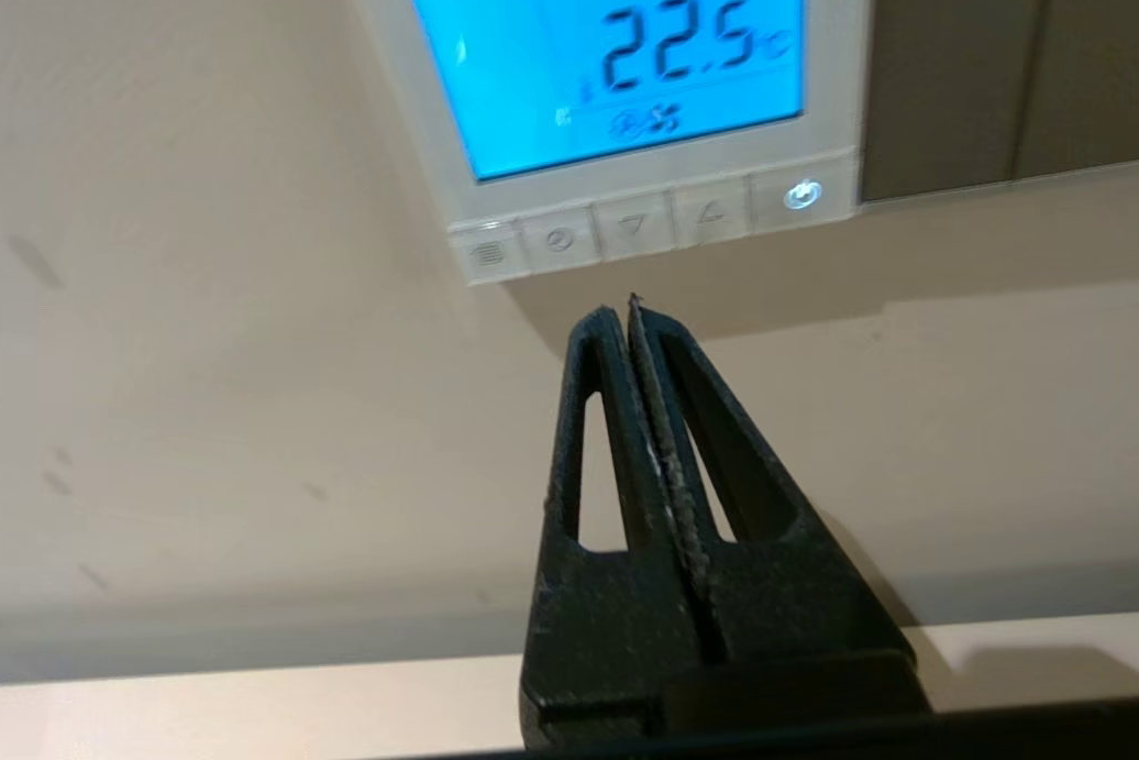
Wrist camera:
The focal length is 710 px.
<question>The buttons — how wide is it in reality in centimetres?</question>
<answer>1.5</answer>
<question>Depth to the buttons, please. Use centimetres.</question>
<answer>14.7</answer>
